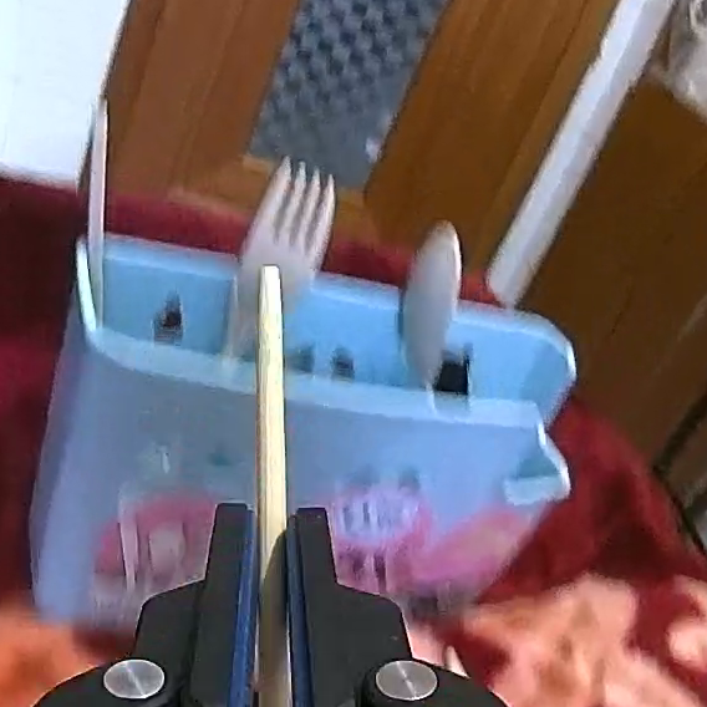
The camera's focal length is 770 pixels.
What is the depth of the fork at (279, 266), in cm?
26.0
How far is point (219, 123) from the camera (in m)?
1.455
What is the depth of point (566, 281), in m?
1.313
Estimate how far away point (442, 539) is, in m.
0.265
